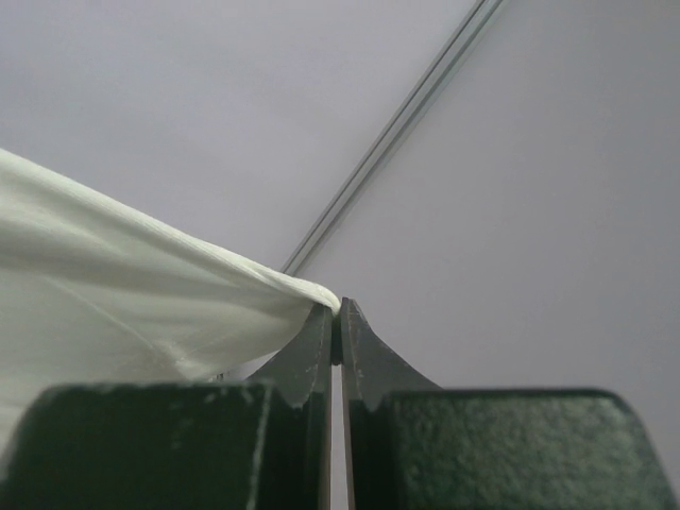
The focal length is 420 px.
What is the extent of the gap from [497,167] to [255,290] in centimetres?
45.9

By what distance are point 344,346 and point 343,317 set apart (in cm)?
2.3

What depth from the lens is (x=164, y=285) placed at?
0.466 ft

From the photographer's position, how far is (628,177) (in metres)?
0.395

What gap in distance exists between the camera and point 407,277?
1.908 feet

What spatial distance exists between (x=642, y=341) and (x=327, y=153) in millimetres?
526

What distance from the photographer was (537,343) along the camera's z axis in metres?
0.409

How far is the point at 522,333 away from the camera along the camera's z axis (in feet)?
1.394

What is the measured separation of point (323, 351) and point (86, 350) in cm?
10.7

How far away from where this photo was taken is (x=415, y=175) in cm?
64.3

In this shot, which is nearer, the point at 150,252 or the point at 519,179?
the point at 150,252

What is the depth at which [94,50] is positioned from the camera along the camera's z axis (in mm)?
541

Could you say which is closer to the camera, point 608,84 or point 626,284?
point 626,284

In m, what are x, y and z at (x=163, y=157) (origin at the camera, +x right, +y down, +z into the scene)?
(-0.279, -0.161, 0.646)

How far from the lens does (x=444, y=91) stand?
2.147 ft

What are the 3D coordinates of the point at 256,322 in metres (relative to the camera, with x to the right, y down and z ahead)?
(-0.030, 0.022, 0.148)

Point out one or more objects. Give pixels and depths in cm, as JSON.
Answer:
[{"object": "cloth", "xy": [128, 287], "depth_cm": 14.2}]

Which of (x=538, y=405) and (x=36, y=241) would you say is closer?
(x=538, y=405)
